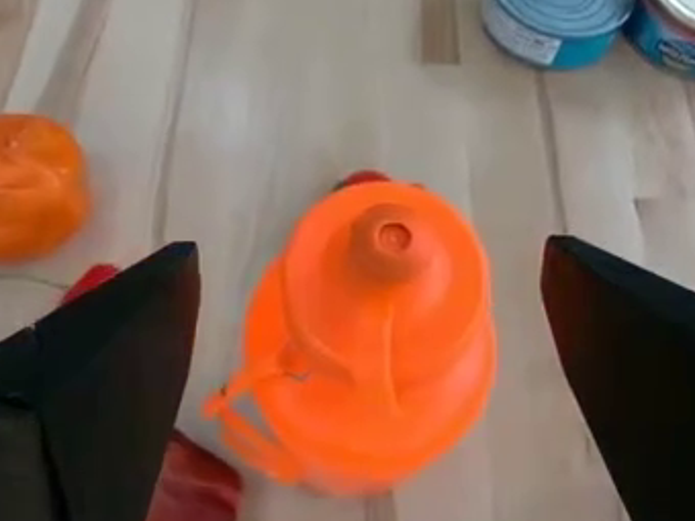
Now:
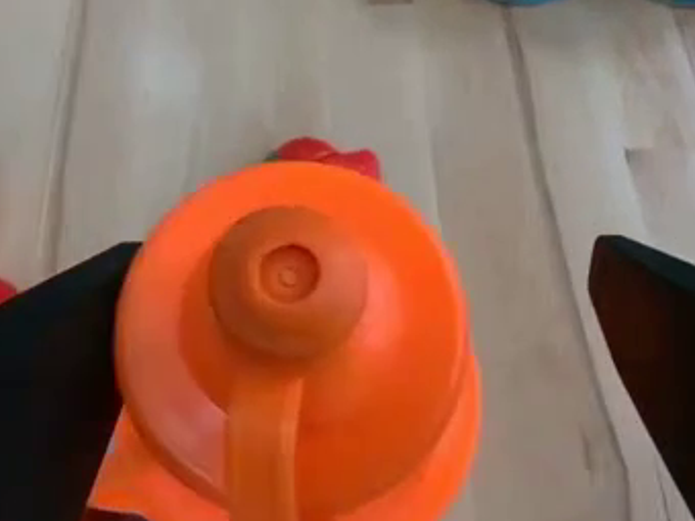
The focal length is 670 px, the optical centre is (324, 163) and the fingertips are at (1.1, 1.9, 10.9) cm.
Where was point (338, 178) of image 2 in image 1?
[417, 193]
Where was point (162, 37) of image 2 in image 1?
[250, 81]
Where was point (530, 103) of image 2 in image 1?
[555, 154]
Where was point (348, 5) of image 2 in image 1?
[404, 62]
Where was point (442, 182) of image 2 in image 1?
[478, 215]
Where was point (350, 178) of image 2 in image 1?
[423, 195]
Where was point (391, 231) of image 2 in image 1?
[448, 227]
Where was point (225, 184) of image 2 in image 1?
[346, 191]
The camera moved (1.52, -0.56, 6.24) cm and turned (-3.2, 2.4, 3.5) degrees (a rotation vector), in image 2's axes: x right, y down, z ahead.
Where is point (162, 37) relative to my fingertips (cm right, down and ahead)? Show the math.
In image 1: (250, 81)
Lens distortion: small
Corrected for the turn = (250, 81) rotated by (3.2, -2.4, -3.5) degrees = (215, 48)
Shift in x = 215 - 162 = 53 px
Pixels from centre = 215 - 324 = -109 px
Depth = (focal length * move right - pixels from centre * move ahead) / shift = (670 * 1.52 - (-109) * 6.24) / 53 = (1018.4 - (-680.16)) / 53 = 1698.56 / 53 = 32.0 cm
Right of the camera = (x - centre x) * depth / focal length = (162 - 324) * 32.0 / 670 = -7.7 cm
Down from the camera = (y - centre y) * depth / focal length = (37 - 163) * 32.0 / 670 = -6.0 cm
Offset = (right, down, depth) - fingertips = (-7.7, -6.0, 32.0) - (1.1, 1.9, 10.9) = (-8.8, -7.9, 21.1) cm
Between the fingers? no
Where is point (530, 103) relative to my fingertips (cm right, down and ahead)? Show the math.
In image 1: (555, 154)
Lens distortion: small
Corrected for the turn = (555, 154) rotated by (3.2, -2.4, -3.5) degrees = (523, 104)
Shift in x = 523 - 530 = -7 px, too small to triangulate
Depth: about 31.1 cm
Right of the camera = (x - centre x) * depth / focal length = (530 - 324) * 31.1 / 670 = 9.6 cm
Down from the camera = (y - centre y) * depth / focal length = (103 - 163) * 31.1 / 670 = -2.8 cm
Offset = (right, down, depth) - fingertips = (9.6, -2.8, 31.1) - (1.1, 1.9, 10.9) = (8.5, -4.7, 20.2) cm
Between the fingers? no
